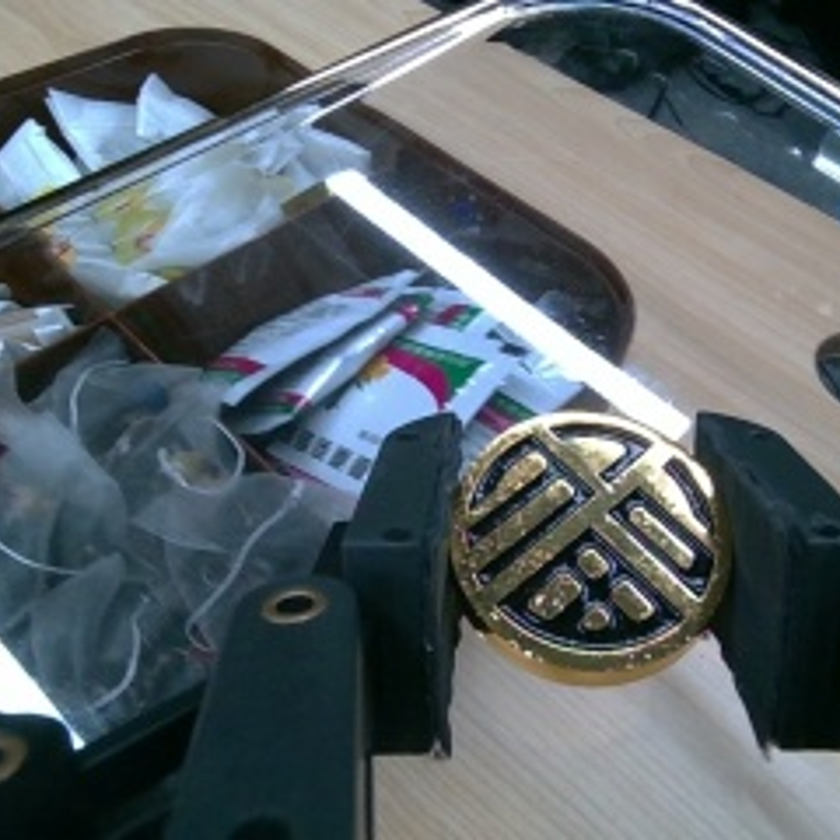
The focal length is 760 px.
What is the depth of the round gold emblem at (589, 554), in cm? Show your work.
Actual span ≈ 3.2 cm
Endpoints: (589, 414), (589, 684)
Span in the image = 684 − 414 = 270 px
Distance from the camera = focal length × actual span ÷ span in the image = 760 × 3.2 ÷ 270 = 9.0 cm
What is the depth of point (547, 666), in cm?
8.4
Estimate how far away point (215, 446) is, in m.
0.21
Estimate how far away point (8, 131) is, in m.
0.29
